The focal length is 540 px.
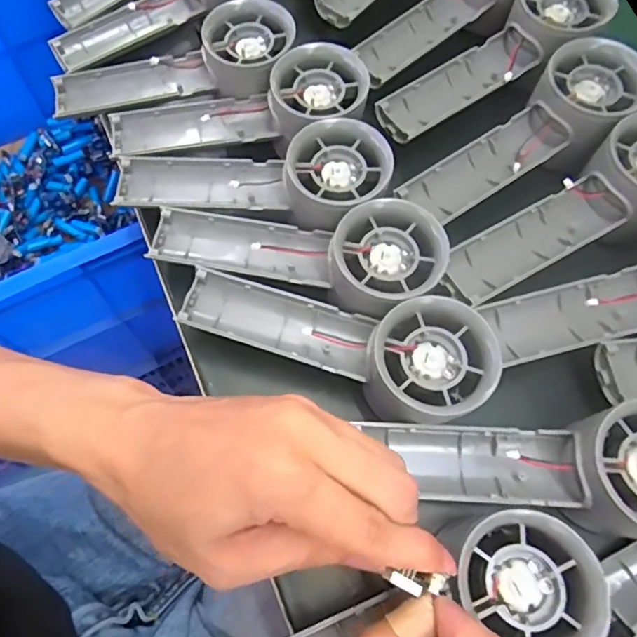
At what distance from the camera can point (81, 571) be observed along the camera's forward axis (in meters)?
0.395

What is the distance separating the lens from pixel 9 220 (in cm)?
74.7

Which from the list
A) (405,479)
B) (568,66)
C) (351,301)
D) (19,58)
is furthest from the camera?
(19,58)

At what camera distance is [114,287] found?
21.99 inches

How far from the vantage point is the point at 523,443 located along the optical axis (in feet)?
0.909

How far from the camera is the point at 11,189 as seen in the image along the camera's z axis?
30.67 inches

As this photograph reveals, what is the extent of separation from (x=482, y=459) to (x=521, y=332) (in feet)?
0.242

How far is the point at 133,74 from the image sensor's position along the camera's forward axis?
34.5 cm

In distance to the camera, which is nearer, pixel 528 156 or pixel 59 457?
pixel 59 457

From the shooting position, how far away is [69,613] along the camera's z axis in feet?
1.163

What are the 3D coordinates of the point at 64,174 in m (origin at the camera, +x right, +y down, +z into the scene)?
(-0.393, -0.223, 0.789)

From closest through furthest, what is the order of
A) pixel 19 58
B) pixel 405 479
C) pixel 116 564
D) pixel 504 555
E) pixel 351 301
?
pixel 405 479 → pixel 504 555 → pixel 351 301 → pixel 116 564 → pixel 19 58

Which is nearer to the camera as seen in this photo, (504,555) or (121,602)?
(504,555)

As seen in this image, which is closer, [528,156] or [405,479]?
[405,479]

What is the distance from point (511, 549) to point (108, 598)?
31.3cm

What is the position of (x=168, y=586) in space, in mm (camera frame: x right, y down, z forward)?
(-117, 206, 413)

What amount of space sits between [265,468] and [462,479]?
126 millimetres

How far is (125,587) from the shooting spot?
1.330 ft

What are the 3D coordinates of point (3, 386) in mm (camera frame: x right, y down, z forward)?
(-148, 32, 240)

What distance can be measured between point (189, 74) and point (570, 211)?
0.826 feet

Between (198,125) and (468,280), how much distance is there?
0.196m

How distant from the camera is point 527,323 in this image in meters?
0.305

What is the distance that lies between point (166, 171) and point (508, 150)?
21.0cm
